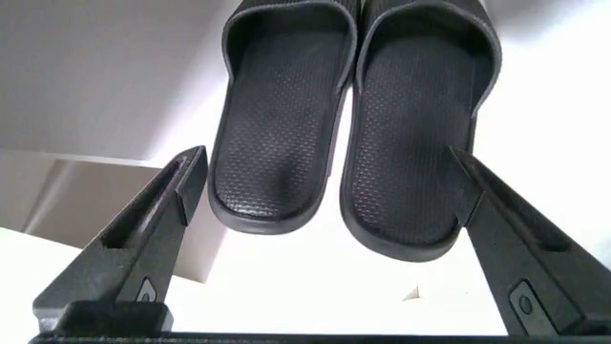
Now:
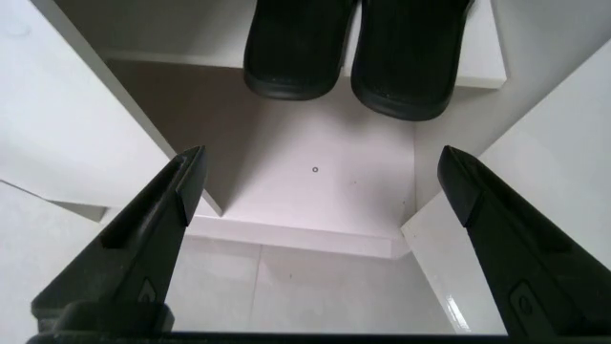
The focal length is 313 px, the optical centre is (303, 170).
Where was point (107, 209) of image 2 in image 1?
hidden
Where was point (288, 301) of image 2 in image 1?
out of view
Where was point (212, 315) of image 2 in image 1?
out of view
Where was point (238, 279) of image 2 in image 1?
out of view
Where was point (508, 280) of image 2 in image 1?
on the gripper
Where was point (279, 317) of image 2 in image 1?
out of view
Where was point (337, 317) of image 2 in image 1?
out of view
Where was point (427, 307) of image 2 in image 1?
out of view
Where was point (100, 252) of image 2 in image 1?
on the gripper
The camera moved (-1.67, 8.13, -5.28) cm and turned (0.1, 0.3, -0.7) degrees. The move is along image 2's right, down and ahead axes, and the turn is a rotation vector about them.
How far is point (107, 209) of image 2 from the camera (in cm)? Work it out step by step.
Match in image 1: hidden, so can't triangulate
Depth by eye ~ 55.7 cm
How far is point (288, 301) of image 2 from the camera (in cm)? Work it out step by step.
Match in image 1: out of view, so can't triangulate
Depth by eye ~ 50.8 cm
